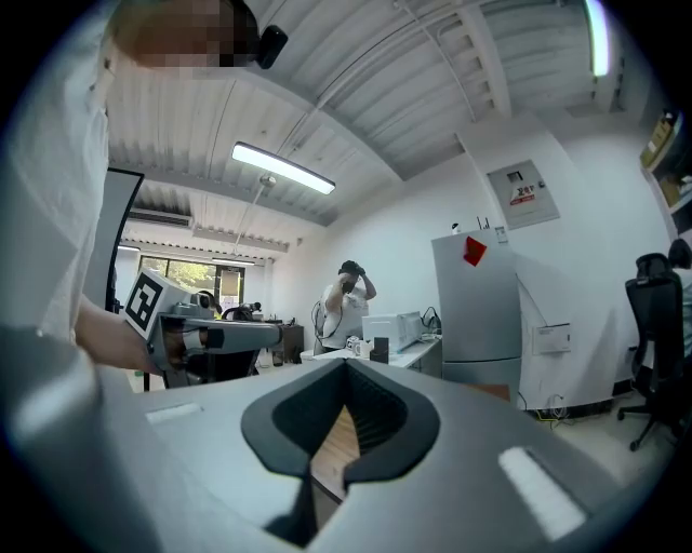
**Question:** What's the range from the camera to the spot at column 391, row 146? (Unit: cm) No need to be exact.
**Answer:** 167

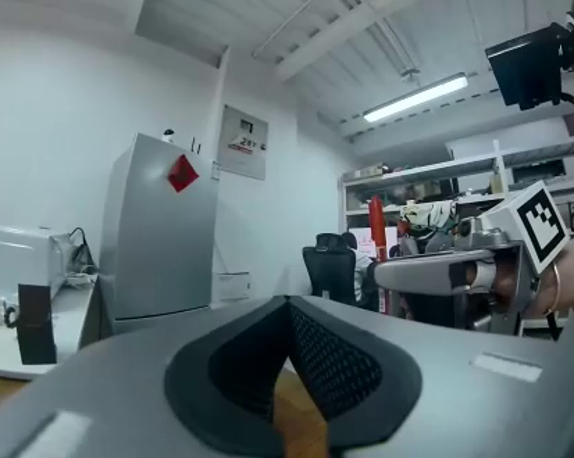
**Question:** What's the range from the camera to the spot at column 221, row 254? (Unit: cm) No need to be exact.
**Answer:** 154

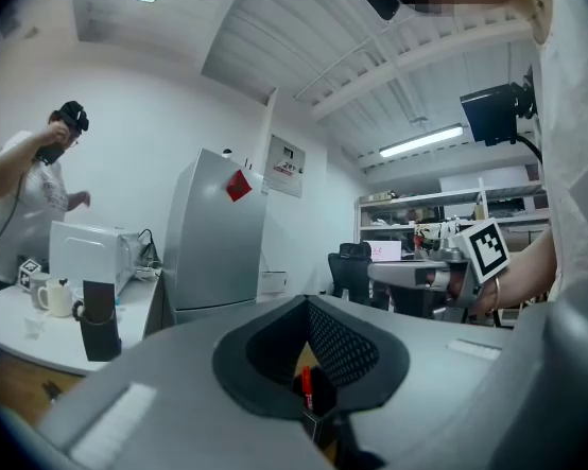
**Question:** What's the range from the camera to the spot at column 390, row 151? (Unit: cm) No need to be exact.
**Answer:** 190

